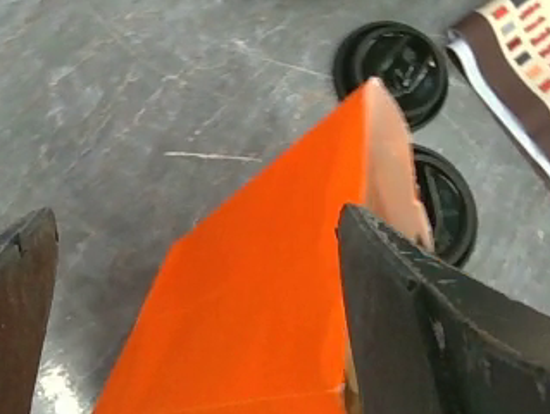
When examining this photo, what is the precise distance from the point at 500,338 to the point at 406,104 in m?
0.44

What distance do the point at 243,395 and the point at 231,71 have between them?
1.039 ft

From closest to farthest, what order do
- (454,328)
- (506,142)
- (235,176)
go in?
(454,328) → (235,176) → (506,142)

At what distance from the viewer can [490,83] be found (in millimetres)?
540

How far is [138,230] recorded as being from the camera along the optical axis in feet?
1.52

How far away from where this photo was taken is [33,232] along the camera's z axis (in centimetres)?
12.7

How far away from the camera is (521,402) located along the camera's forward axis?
0.07 metres

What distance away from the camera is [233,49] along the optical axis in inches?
19.65

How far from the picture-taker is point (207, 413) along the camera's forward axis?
0.25 metres

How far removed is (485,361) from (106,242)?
405mm

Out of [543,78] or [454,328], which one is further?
[543,78]

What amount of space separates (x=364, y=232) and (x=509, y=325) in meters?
0.05

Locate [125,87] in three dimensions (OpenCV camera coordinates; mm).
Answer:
(-109, -86, 476)

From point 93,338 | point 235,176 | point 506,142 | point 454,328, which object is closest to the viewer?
point 454,328

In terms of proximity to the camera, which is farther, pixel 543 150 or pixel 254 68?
pixel 543 150

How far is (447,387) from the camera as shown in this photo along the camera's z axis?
0.09 meters

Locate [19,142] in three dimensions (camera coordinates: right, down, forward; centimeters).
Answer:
(-17.8, -4.5, 45.4)

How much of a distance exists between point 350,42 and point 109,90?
0.607 ft

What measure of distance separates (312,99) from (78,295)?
220 mm

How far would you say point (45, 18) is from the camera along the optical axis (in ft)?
1.54

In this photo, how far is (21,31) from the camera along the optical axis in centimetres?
46.4

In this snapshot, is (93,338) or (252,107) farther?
(252,107)

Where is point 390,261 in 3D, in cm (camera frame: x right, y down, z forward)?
(1.9, 0.9, 11.5)
